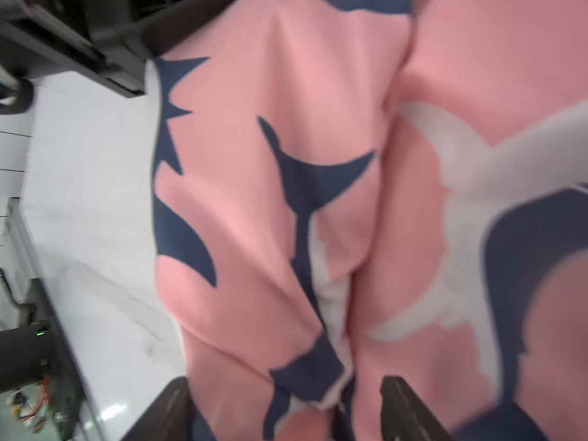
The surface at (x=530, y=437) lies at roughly 10.5 cm from the camera.
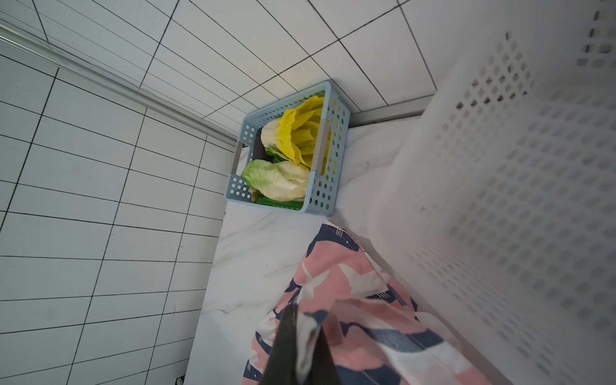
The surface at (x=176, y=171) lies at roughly 63.4 cm from the camera.
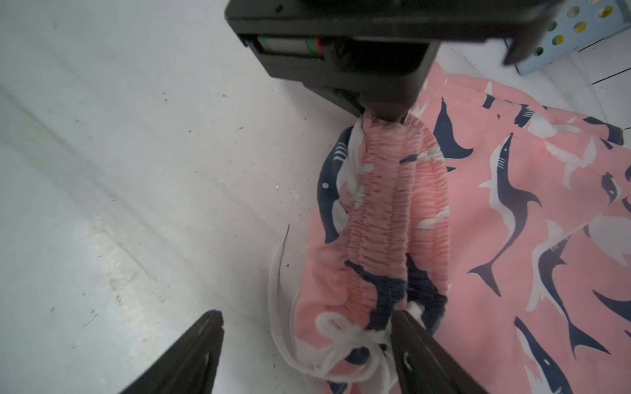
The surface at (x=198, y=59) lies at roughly 15.3 cm from the camera.
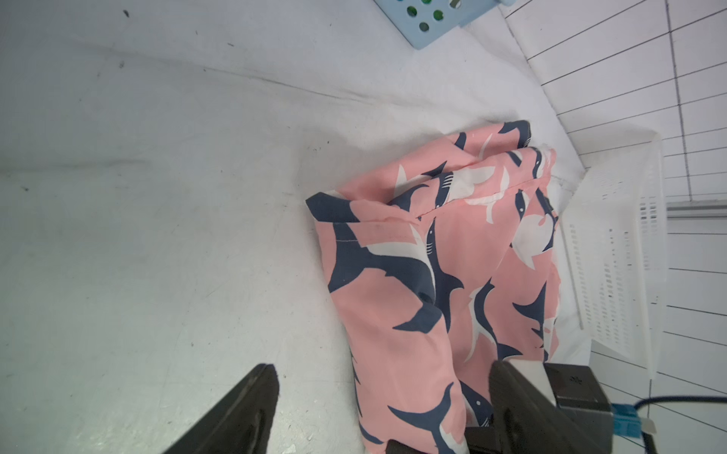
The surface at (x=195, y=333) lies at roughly 14.1 cm from the camera.
